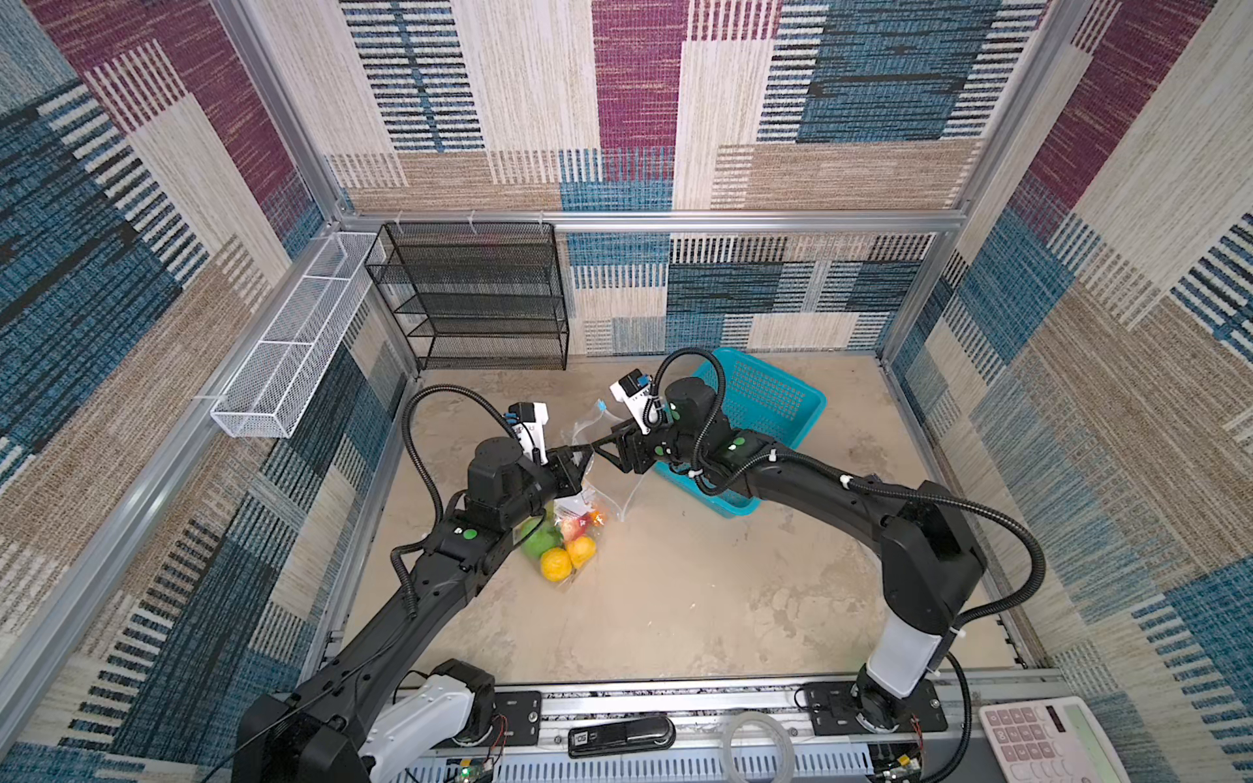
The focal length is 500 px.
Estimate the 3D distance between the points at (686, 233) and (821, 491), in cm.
65.6
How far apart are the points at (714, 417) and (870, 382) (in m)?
0.698
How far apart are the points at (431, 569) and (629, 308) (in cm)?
77.4
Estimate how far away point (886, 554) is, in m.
0.480
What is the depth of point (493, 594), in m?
0.871
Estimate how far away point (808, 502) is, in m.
0.568
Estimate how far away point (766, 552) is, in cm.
91.6
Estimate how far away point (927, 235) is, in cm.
101.8
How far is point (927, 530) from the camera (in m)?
0.531
